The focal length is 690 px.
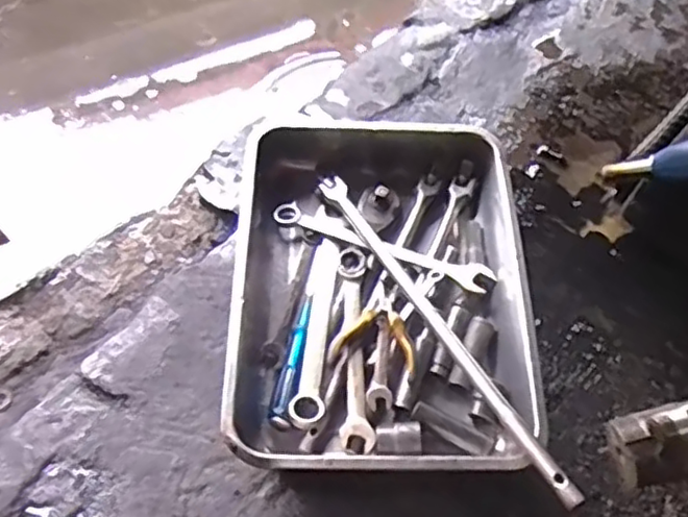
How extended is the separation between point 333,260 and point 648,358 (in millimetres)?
341

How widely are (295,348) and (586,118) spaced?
47.4cm

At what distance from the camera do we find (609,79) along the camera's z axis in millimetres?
889

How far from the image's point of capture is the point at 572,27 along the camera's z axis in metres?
0.94

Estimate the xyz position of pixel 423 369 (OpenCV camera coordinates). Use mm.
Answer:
(80, 111, 688)

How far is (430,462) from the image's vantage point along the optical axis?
0.58 m

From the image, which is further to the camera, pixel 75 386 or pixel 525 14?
pixel 525 14

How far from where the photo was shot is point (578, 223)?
2.598 ft

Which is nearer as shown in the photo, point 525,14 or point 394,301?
point 394,301

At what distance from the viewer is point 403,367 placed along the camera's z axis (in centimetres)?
68.1

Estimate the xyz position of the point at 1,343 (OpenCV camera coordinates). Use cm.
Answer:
(-34.6, 8.6, 69.7)

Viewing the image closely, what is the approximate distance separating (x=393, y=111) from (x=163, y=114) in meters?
1.51

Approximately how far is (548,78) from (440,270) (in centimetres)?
33.7

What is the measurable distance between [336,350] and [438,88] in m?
0.39

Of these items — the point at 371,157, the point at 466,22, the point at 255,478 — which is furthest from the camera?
the point at 466,22

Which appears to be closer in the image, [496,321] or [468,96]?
[496,321]

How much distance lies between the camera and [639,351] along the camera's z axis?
0.71 meters

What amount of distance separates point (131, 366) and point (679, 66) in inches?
30.31

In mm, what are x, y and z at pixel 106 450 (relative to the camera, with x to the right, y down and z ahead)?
(-222, 180, 647)

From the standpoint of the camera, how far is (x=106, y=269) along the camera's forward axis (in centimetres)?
75.0

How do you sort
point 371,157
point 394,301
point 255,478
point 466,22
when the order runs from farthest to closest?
1. point 466,22
2. point 371,157
3. point 394,301
4. point 255,478

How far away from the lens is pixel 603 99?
87.6cm

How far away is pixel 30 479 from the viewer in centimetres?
62.7
